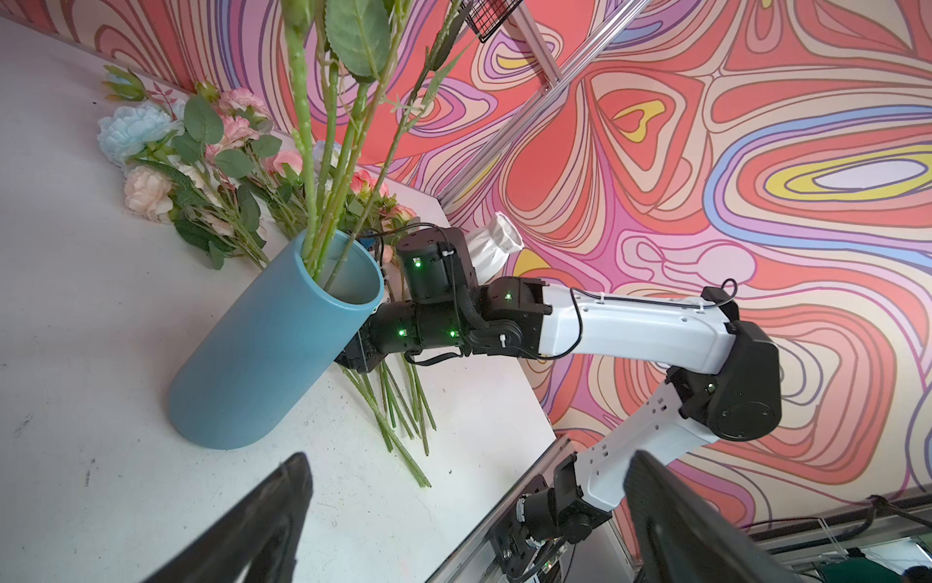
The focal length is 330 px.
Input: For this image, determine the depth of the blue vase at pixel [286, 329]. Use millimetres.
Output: 219
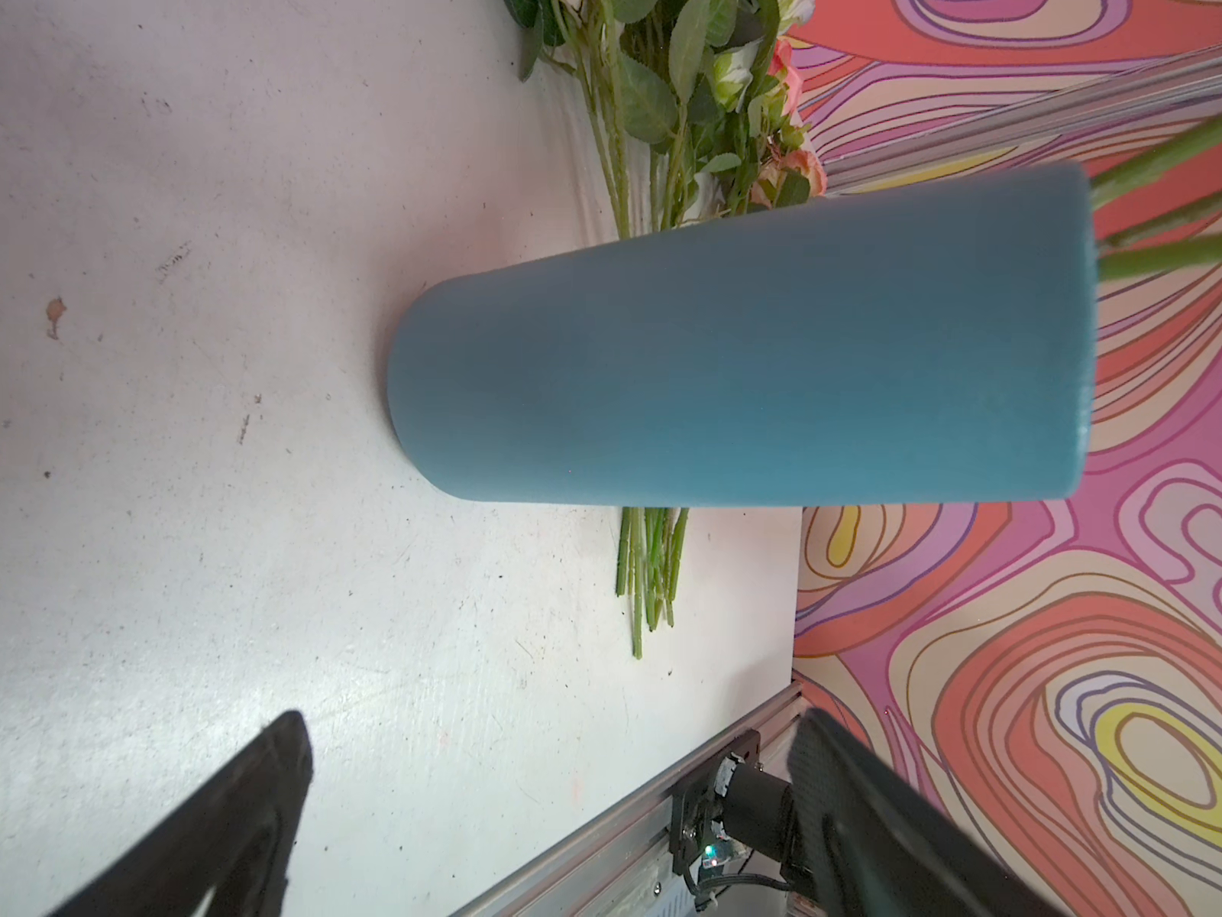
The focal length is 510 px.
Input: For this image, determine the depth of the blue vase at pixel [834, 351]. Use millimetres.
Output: 116
